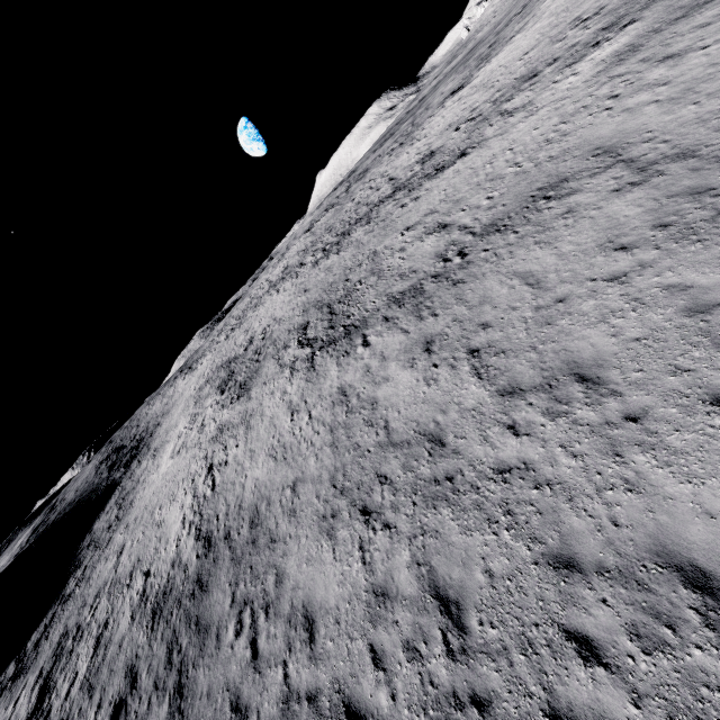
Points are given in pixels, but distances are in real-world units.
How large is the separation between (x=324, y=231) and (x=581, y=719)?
4756 centimetres

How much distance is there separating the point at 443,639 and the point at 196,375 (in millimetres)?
58017

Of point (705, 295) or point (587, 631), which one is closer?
point (587, 631)

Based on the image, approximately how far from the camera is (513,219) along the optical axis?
14203 millimetres

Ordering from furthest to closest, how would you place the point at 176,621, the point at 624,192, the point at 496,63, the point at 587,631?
the point at 496,63 → the point at 176,621 → the point at 624,192 → the point at 587,631

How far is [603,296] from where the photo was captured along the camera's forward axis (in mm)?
9227

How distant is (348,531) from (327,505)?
1482 mm

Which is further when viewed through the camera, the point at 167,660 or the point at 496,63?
the point at 496,63

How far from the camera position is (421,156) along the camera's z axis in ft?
102

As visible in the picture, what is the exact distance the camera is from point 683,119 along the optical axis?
1086 cm

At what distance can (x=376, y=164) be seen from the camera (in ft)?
169

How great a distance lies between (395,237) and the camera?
22828 millimetres

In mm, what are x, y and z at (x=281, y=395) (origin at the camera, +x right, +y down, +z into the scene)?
(-4371, 1981, 20125)

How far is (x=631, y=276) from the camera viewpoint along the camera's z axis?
9.01 meters

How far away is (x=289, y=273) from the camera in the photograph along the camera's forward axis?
150 feet

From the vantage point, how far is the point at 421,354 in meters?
13.2

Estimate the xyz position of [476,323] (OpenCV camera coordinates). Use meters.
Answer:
(3.90, -1.22, 12.05)

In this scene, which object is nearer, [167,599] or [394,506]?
[394,506]

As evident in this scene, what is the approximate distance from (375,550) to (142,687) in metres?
10.6

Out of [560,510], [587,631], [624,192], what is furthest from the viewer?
[624,192]

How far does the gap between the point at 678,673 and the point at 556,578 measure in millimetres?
1766

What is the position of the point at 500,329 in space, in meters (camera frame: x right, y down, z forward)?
(4.33, -0.96, 11.12)

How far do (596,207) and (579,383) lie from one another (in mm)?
6566
